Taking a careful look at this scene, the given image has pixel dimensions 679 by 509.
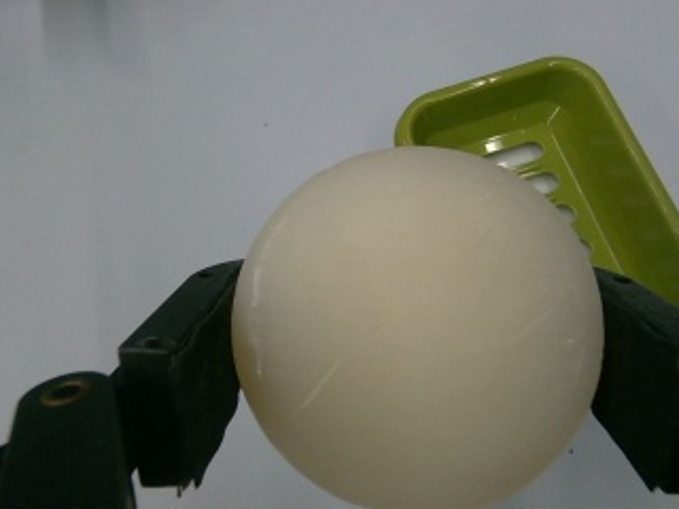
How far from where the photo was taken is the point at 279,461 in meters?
0.198

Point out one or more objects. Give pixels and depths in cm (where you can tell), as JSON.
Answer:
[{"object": "green soap dish", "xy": [590, 168], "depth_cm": 20.1}, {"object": "cream round soap ball", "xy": [416, 323]}]

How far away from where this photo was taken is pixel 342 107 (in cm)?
25.0

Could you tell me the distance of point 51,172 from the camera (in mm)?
262

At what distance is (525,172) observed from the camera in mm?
211

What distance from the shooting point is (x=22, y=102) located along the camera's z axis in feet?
0.922

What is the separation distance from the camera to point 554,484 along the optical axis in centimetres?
18.1

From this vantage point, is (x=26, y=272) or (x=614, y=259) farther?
(x=26, y=272)

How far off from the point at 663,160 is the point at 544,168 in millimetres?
63

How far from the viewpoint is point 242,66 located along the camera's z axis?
0.879 feet

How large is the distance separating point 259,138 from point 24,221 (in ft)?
0.441

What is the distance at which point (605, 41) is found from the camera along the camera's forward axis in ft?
0.791

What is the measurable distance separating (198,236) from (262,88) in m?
0.092

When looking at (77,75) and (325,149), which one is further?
(77,75)

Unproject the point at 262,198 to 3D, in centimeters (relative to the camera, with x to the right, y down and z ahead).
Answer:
(-3.9, -2.9, 23.9)

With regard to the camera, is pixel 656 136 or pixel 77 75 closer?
pixel 656 136

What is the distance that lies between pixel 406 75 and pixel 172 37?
0.145 meters

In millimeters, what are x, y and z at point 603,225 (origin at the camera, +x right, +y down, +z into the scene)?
(117, -13, 198)
